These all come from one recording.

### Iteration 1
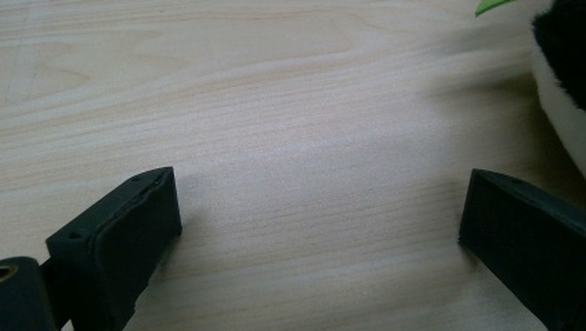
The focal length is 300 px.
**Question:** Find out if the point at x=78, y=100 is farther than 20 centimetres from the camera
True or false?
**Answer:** false

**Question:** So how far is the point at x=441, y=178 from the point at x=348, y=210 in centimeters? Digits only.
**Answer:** 3.7

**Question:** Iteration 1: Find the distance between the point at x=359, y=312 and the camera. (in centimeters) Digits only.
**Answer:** 9.0


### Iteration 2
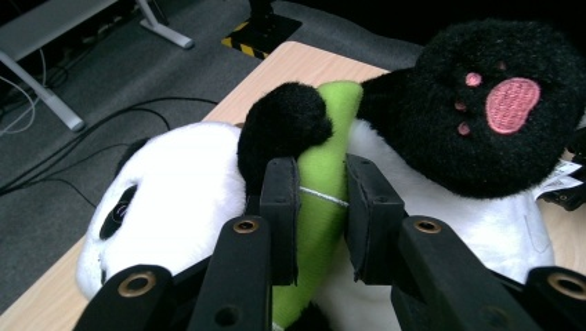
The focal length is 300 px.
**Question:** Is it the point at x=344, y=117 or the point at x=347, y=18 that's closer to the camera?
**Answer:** point at x=344, y=117

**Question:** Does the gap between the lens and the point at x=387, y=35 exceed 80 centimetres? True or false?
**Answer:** true


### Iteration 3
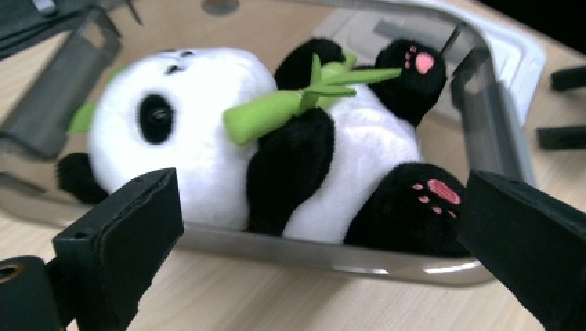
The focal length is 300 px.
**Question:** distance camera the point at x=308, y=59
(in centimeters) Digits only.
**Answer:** 18.9

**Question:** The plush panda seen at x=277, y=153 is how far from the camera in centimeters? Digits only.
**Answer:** 14.5

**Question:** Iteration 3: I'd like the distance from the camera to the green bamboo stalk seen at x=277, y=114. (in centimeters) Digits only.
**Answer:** 14.1

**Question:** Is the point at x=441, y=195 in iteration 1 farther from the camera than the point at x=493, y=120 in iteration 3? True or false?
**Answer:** false

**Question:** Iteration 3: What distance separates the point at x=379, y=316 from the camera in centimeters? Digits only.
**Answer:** 21.9

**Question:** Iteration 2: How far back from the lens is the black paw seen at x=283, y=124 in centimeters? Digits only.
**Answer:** 10.3

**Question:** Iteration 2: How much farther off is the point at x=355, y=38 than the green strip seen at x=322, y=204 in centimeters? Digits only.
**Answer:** 143.3

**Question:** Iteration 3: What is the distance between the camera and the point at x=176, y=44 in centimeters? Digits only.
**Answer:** 34.6

